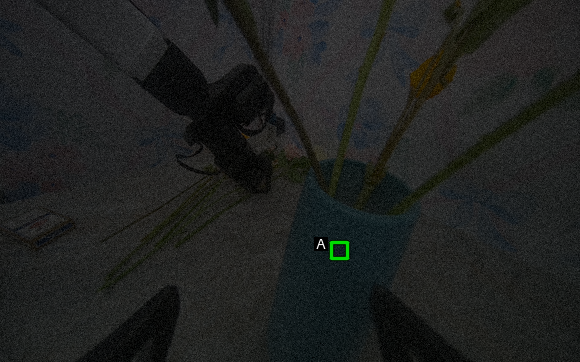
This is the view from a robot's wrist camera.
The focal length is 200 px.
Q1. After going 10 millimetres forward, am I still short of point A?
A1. Yes.

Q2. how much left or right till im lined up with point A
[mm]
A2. Right 39 millimetres.

